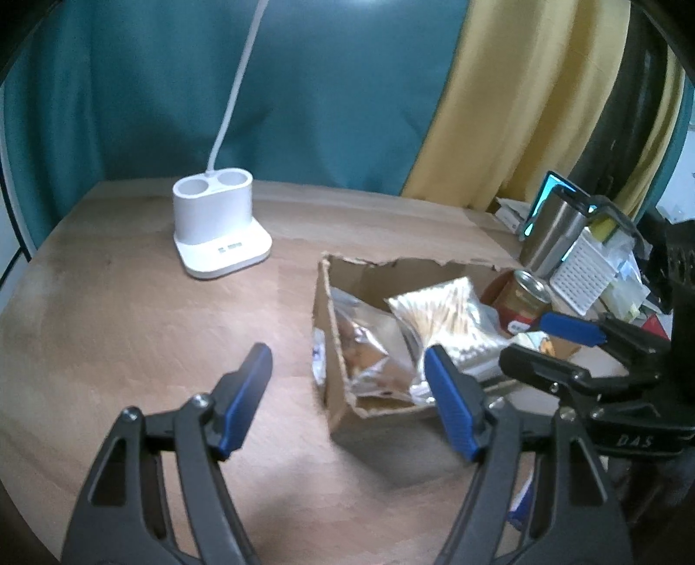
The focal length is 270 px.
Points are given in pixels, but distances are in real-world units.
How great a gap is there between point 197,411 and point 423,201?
0.52m

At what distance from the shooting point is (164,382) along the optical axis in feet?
0.52

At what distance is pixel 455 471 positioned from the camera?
0.510 feet

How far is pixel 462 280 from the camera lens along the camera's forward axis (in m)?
0.20

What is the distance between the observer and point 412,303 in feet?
0.67

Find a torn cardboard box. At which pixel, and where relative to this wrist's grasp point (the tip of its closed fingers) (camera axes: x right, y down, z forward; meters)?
(336, 387), offset (-0.005, 0.026, 0.014)

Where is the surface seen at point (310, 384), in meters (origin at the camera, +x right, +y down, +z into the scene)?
(-0.027, 0.080, 0.192)

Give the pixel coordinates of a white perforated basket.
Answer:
(584, 274)

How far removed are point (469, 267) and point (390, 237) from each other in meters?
0.15

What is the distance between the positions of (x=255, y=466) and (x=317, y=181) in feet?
1.39

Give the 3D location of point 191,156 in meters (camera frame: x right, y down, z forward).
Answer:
(-0.254, -0.204, 0.348)

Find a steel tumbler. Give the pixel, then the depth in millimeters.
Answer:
[551,234], 340 millimeters

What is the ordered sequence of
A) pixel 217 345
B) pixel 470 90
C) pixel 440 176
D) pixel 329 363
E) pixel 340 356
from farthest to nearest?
1. pixel 440 176
2. pixel 470 90
3. pixel 217 345
4. pixel 329 363
5. pixel 340 356

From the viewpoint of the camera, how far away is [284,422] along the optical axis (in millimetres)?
166

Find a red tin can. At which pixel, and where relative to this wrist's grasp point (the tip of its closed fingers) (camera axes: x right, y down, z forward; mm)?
(521, 300), offset (182, -15, 100)

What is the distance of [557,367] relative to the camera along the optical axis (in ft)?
0.30

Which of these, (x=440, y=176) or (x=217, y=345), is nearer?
(x=217, y=345)

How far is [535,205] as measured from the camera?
0.44 m

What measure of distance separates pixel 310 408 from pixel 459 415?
0.435 ft

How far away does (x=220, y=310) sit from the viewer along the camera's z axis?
0.720ft

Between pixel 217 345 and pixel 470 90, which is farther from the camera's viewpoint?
pixel 470 90
